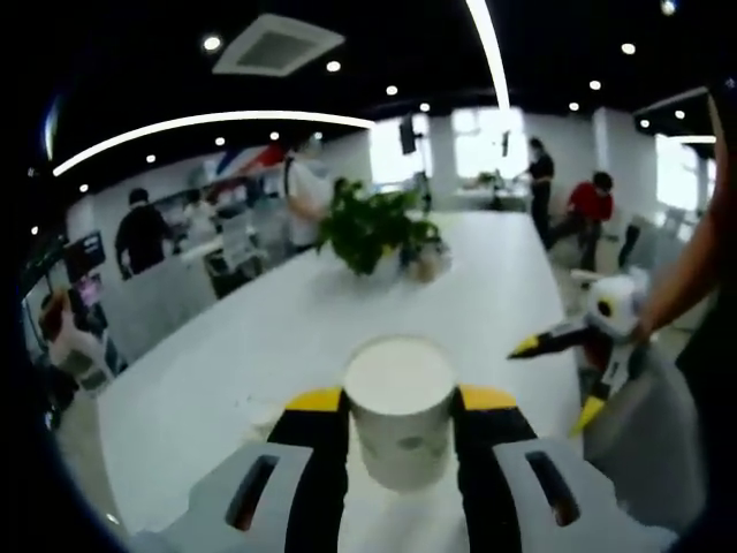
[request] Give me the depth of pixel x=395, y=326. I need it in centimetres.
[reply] 59.3 centimetres.
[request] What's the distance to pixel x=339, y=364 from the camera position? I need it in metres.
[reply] 0.489 metres from the camera.
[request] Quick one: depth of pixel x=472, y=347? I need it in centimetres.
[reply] Close to 48.9 centimetres.
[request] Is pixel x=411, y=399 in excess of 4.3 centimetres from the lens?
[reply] yes
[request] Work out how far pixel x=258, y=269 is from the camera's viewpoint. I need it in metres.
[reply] Approximately 2.667 metres.
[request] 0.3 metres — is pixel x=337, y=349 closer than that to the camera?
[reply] no
